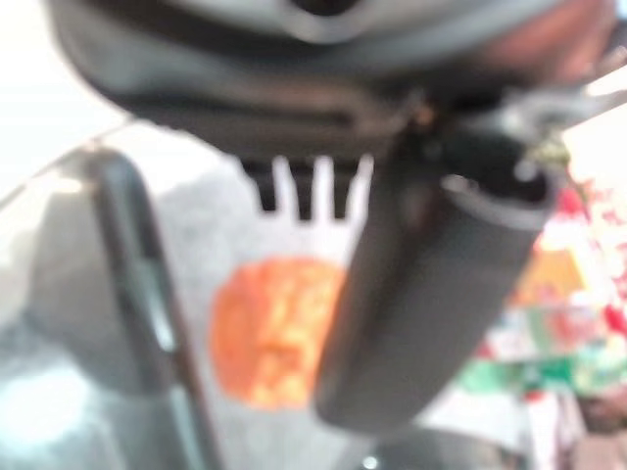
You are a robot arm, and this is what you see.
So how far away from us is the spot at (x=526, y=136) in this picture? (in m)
0.048 meters

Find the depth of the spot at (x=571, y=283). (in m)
0.309 meters

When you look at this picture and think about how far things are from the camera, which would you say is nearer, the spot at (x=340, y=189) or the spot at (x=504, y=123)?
the spot at (x=504, y=123)

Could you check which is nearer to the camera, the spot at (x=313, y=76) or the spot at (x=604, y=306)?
the spot at (x=313, y=76)

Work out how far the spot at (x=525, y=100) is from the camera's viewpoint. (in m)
0.050 meters

